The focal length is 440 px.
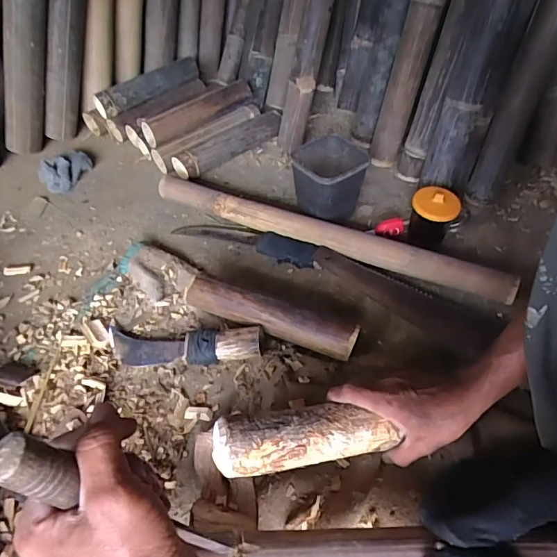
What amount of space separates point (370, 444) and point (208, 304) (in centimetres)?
30.8

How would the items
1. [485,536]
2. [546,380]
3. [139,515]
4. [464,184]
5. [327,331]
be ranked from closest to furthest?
[139,515] → [546,380] → [485,536] → [327,331] → [464,184]

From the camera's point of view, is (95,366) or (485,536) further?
(95,366)

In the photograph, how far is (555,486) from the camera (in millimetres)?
432

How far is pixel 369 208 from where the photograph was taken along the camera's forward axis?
85.3cm

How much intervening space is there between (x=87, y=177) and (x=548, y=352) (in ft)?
2.930

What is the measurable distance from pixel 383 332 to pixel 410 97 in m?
0.481

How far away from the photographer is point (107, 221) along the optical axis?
33.49 inches

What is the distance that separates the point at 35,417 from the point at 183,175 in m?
0.530

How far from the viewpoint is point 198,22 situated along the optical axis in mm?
1171

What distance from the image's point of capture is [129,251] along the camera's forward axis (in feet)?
2.456

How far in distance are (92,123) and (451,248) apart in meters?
0.833

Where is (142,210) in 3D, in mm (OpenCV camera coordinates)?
(-271, -136, 869)

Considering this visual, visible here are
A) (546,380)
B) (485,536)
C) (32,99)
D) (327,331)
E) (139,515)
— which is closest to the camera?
(139,515)

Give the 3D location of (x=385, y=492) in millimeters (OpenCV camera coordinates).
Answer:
(128, 256, 522)

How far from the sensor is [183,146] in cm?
91.9

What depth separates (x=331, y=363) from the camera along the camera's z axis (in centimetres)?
63.1

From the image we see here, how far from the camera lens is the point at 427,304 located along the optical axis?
69.3 centimetres

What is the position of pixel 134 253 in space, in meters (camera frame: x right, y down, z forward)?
(-0.247, -0.042, 0.748)

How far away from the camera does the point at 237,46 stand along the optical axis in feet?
3.732

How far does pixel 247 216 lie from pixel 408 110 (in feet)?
1.280

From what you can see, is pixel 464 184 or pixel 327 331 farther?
pixel 464 184

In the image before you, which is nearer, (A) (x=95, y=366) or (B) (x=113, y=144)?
(A) (x=95, y=366)
